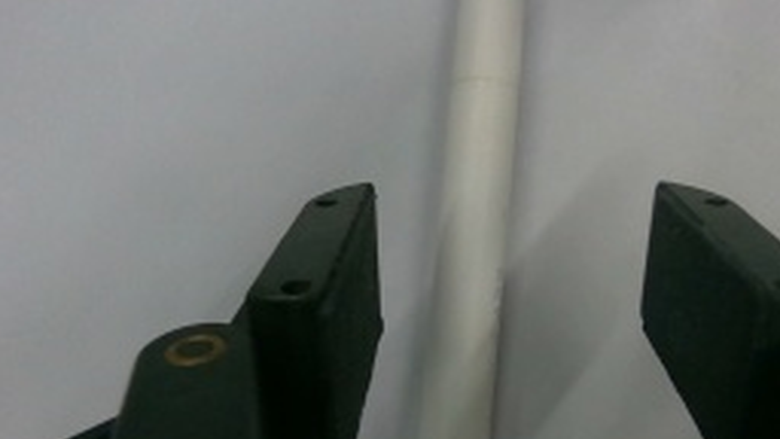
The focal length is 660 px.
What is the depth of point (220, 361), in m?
0.071
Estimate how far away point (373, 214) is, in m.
0.108
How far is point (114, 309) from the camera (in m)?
0.137
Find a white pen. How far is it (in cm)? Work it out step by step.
Pixel: (479, 278)
Endpoints: (438, 285), (501, 291)
Size in the image = √((501 − 438)² + (291 − 285)²) = 63 px
Real size ≈ 1.2 cm
Depth = focal length × real size / size in the image = 660 × 1.2 / 63 = 12.6 cm
